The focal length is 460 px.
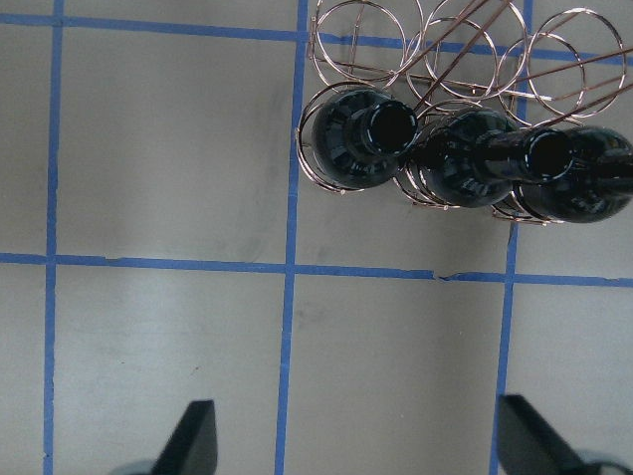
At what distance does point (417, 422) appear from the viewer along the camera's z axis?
0.504 m

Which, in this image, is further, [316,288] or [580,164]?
[316,288]

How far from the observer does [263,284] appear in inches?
19.10

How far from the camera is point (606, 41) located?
482 millimetres

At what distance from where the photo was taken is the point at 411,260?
1.607 feet

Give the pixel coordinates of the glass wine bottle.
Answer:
(368, 140)

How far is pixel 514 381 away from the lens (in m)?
0.505

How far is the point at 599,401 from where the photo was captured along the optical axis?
0.511m

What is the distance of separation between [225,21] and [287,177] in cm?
16.8

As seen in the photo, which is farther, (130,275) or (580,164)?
(130,275)

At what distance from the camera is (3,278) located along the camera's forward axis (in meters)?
0.472

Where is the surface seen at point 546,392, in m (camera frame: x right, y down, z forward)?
(0.256, 0.173, 0.508)

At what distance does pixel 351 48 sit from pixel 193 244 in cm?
25.9

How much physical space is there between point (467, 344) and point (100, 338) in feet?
1.279

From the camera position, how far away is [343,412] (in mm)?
499

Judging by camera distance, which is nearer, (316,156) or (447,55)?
(316,156)

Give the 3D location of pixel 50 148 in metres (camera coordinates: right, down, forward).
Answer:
(-0.268, -0.089, 0.465)

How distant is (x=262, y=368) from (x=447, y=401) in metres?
0.206
